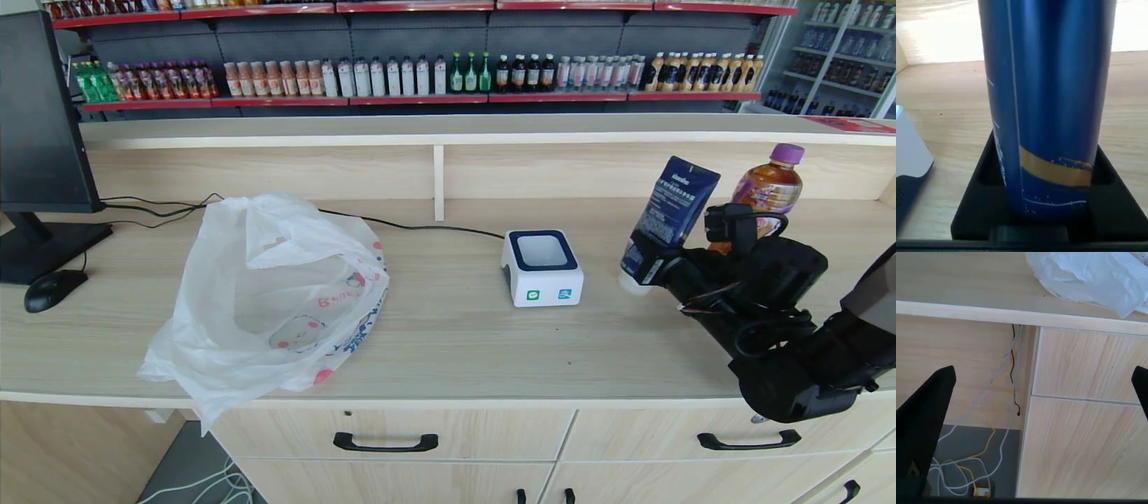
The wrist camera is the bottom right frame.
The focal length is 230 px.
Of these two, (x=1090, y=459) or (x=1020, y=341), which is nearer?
(x=1090, y=459)

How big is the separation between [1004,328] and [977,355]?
0.559ft

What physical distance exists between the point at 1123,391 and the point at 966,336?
0.671m

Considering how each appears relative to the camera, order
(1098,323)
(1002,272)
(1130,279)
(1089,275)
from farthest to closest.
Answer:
(1002,272) → (1098,323) → (1089,275) → (1130,279)

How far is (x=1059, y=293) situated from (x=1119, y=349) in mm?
110

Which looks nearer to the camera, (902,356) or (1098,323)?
(1098,323)

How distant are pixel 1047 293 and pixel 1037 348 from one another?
0.080 metres

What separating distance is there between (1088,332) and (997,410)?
3.053 feet

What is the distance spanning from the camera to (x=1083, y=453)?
0.497 metres

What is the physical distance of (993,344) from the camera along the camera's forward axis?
906 mm

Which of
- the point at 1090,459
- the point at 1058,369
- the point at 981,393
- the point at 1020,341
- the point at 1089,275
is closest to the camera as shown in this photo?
the point at 1089,275

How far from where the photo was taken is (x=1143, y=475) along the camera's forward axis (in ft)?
1.809

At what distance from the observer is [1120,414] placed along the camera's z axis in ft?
1.315

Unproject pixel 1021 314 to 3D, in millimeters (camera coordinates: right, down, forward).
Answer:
(0, -75, 277)

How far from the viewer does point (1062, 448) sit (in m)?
0.488

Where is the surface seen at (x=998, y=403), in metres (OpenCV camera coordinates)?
(-0.112, 0.124, 1.137)

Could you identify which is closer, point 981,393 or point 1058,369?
point 1058,369

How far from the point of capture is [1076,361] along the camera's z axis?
32.8 cm

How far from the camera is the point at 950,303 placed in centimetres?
28.3

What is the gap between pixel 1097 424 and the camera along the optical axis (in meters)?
0.424

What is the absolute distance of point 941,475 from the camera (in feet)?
3.589

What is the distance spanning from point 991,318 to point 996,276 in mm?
129

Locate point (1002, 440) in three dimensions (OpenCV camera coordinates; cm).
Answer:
(-10.2, 32.7, 121.3)
